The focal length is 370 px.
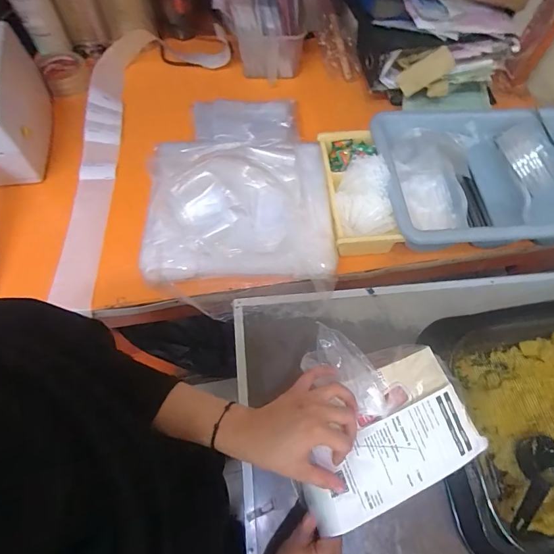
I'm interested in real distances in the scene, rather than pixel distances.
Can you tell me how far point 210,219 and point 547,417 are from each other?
0.559m

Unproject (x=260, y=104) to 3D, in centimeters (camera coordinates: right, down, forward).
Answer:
(-3.1, -34.6, 74.6)

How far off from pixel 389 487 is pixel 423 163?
21.00 inches

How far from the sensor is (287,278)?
0.606 metres

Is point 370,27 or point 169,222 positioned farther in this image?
point 370,27

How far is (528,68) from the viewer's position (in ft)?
2.655

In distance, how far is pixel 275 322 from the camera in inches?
22.09

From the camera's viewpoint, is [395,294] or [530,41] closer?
[395,294]

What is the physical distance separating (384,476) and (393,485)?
0.013 meters

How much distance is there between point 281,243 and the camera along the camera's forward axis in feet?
2.006

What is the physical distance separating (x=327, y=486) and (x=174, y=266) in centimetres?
38.0

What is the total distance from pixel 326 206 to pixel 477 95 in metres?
0.490

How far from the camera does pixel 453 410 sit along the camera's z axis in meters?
0.396

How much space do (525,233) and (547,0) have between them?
21.00 inches

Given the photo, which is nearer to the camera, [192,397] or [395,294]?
[192,397]

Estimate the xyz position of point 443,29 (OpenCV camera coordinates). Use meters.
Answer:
(0.320, -0.475, 0.693)

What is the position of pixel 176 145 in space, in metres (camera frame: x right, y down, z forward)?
(-0.184, -0.243, 0.697)

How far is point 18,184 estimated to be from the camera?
65.9 cm

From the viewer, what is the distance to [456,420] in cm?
39.5

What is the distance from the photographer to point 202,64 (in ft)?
2.674

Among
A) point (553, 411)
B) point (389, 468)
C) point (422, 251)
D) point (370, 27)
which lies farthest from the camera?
point (370, 27)

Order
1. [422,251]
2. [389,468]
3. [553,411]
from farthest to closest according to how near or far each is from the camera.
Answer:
[422,251]
[553,411]
[389,468]

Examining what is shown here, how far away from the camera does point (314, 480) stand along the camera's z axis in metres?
0.349
